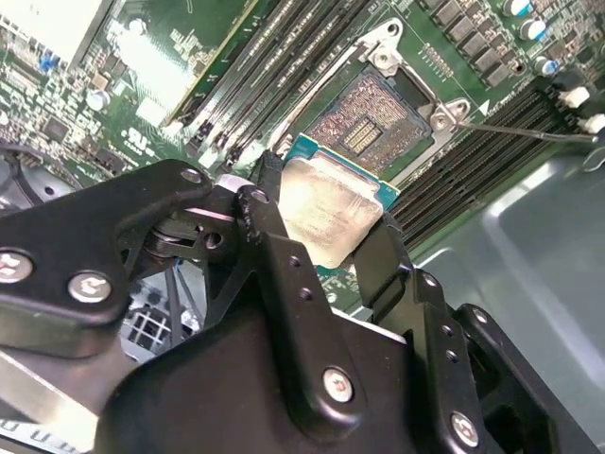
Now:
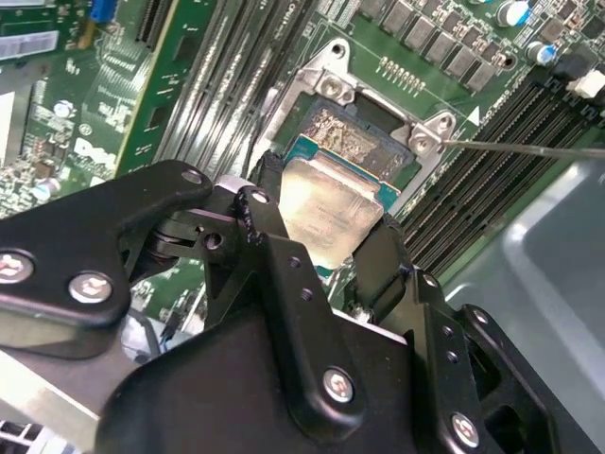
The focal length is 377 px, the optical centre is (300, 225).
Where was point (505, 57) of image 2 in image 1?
[518, 63]
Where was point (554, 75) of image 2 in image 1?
[553, 84]
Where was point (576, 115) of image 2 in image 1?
[558, 122]
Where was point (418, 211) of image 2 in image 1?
[423, 179]
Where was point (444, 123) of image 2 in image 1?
[460, 108]
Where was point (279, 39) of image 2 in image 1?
[347, 8]
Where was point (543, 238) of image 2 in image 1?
[516, 216]
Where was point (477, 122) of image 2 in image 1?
[485, 113]
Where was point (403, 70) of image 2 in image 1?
[439, 57]
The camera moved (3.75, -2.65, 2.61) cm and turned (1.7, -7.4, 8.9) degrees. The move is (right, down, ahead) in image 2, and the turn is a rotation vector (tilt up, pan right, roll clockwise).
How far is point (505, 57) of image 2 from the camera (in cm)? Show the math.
Match in image 1: (518, 63)
Lens distortion: small
Without the rotation = (518, 63) rotated by (-1.7, 7.4, -8.9) degrees = (555, 25)
Disparity in x = 555 − 505 = 50 px
Pixels from centre = 555 − 300 = 255 px
Depth = (focal length × move right − pixels from centre × move ahead) / disparity = (377 × 3.75 − 255 × 2.61) / 50 = (1413.75 − 665.55) / 50 = 748.2 / 50 = 15.0 cm
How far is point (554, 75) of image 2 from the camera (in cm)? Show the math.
Match in image 1: (553, 84)
Lens distortion: small
Without the rotation = (553, 84) rotated by (-1.7, 7.4, -8.9) degrees = (599, 39)
Disparity in x = 599 − 554 = 45 px
Pixels from centre = 599 − 300 = 299 px
Depth = (focal length × move right − pixels from centre × move ahead) / disparity = (377 × 3.75 − 299 × 2.61) / 45 = (1413.75 − 780.39) / 45 = 633.36 / 45 = 14.1 cm
